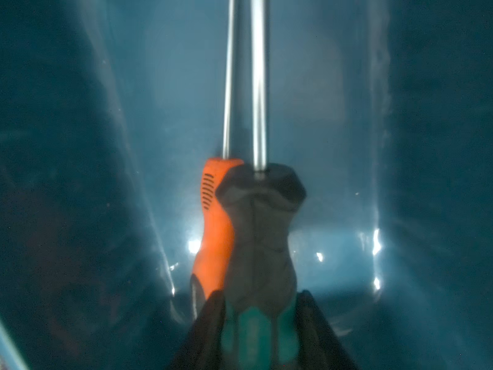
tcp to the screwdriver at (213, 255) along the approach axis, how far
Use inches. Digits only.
0.5
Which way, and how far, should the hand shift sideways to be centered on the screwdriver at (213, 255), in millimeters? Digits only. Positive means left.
+23
